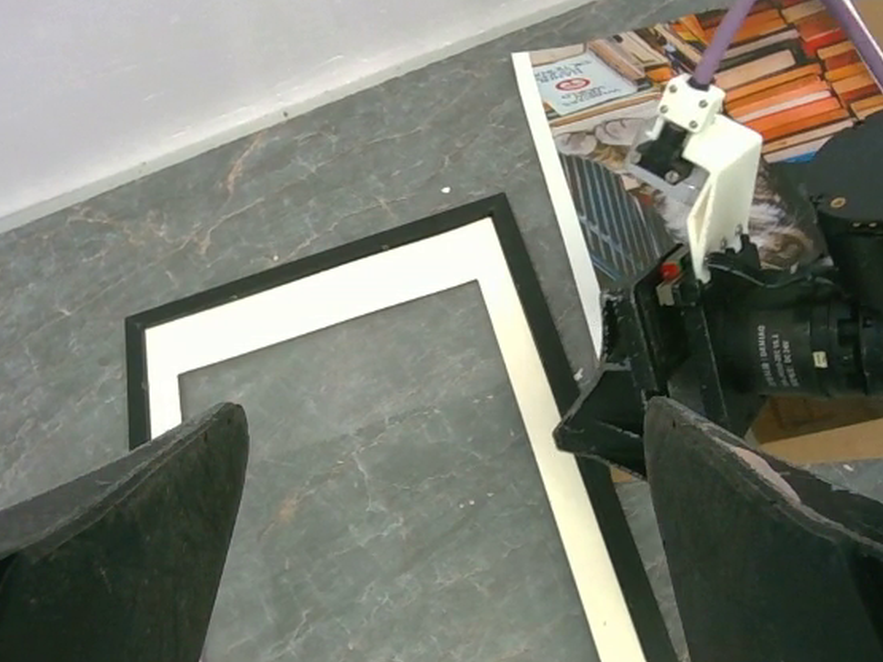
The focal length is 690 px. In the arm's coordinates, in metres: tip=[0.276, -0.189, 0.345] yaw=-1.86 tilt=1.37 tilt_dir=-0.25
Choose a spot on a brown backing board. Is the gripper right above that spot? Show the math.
Brown backing board: at (866, 427)
Spot straight below the gripper: (537, 600)
Gap right in the image ≈ 0.221 m
Gap up in the image ≈ 0.098 m
Image right, in the arm's axes = (cos(yaw), sin(yaw)) = (cos(-1.86), sin(-1.86)) = (-0.285, -0.958)
Image up, in the arm's axes = (-sin(yaw), cos(yaw)) = (0.958, -0.285)
Move = gap right × image right + gap up × image up = 0.221 × (-0.285, -0.958) + 0.098 × (0.958, -0.285) = (0.031, -0.240) m
Target = tip + move = (0.276, -0.189) + (0.031, -0.240) = (0.307, -0.429) m
Distance to move = √(0.031² + (-0.240)²) = 0.242 m
Lined up (within 0.02 m)? 0.242 ≥ 0.02, so no
